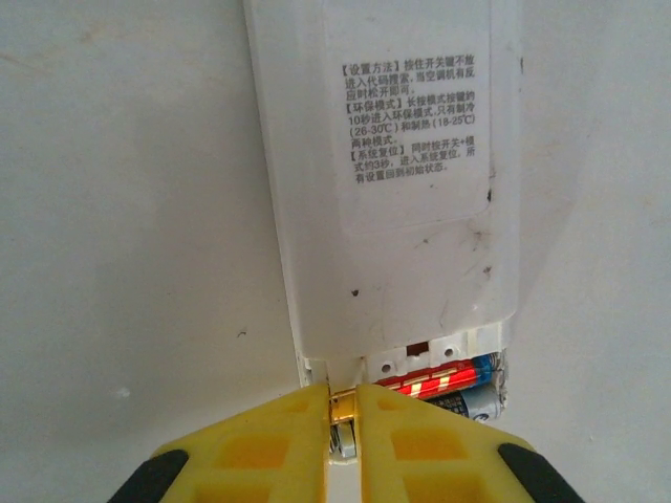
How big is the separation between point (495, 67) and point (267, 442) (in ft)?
0.264

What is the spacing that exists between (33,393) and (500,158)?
10.8 cm

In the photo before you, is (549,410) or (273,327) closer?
(273,327)

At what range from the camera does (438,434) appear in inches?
2.76

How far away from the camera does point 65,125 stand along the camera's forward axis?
0.076m

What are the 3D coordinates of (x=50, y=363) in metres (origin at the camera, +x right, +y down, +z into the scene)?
(-0.059, 0.023, 0.085)

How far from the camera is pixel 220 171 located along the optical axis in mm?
85

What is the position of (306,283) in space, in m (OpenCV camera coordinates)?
(-0.006, 0.006, 0.080)

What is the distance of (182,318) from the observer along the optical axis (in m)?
0.090

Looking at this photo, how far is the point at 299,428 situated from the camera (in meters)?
0.070

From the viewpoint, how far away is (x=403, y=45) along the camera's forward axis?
72mm

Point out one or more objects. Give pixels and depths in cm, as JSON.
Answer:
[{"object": "dark battery", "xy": [472, 400], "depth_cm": 10.2}, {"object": "face-down remote", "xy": [398, 211], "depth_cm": 7.9}, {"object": "red battery", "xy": [435, 377], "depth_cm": 9.7}]

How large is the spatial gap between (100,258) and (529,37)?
108 mm

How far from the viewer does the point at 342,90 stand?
2.81 inches

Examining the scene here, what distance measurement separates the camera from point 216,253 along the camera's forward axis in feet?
0.291

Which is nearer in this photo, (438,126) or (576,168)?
(438,126)

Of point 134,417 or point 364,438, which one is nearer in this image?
point 364,438

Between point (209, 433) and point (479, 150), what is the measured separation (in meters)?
0.072
